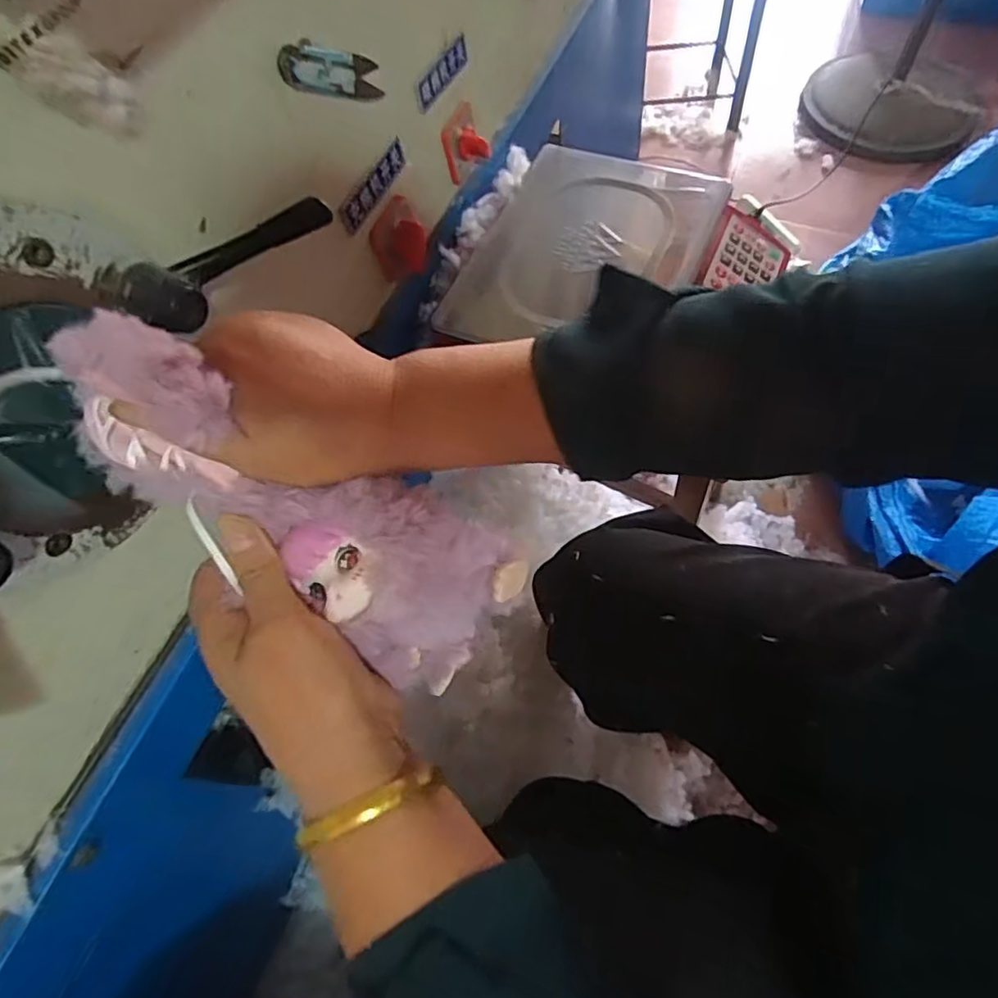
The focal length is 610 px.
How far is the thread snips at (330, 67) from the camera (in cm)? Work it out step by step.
Edges: (276, 61), (383, 91)
Real span: about 8.1 cm
Span in the image = sqrt((383 - 276)^2 + (91 - 61)^2) = 111 px
Distance from the camera = focal length * real span / span in the image = 610 * 8.1 / 111 = 44.5 cm
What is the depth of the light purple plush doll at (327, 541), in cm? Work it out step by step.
Edges: (56, 334), (476, 642)
Real span: about 23.2 cm
Span in the image = sqrt((476 - 56)^2 + (642 - 334)^2) = 521 px
Distance from the camera = focal length * real span / span in the image = 610 * 23.2 / 521 = 27.2 cm
